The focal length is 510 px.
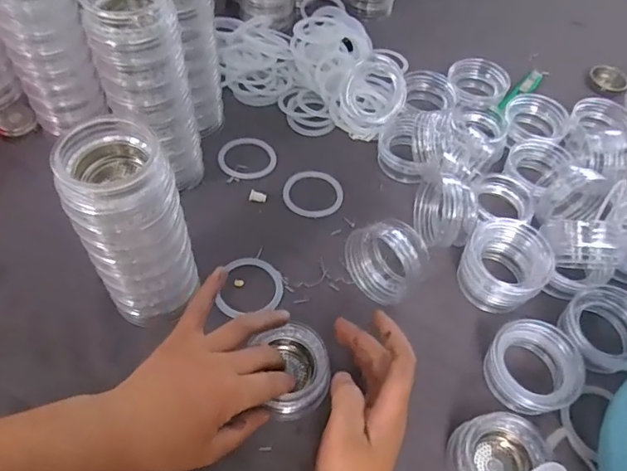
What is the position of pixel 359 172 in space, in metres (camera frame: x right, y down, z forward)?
(0.047, -0.064, 0.522)

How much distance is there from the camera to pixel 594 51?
4.077 ft

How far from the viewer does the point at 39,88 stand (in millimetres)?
476

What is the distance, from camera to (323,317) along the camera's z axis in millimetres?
431

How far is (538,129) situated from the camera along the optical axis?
566 millimetres

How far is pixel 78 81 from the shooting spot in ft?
1.561

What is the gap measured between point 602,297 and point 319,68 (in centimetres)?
37.3

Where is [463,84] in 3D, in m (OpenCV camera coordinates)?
(0.177, -0.179, 0.600)

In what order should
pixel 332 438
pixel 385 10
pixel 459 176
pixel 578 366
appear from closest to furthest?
pixel 332 438
pixel 578 366
pixel 459 176
pixel 385 10

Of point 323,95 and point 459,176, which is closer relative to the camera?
point 459,176

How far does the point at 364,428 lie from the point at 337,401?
0.075ft

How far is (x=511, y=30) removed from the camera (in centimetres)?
79.6

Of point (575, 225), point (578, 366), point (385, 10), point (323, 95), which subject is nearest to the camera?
point (578, 366)

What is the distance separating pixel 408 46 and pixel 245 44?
332 millimetres

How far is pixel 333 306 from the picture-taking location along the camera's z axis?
43.7cm

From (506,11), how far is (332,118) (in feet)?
1.369

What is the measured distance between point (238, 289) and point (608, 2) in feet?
4.020

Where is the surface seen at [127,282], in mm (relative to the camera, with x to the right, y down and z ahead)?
(-137, 35, 375)

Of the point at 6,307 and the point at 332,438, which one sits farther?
the point at 6,307

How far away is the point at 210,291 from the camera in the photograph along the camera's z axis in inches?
13.74

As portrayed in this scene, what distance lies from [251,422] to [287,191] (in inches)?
9.20

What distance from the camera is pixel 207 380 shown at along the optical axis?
31.0 cm

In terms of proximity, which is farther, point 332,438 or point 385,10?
point 385,10
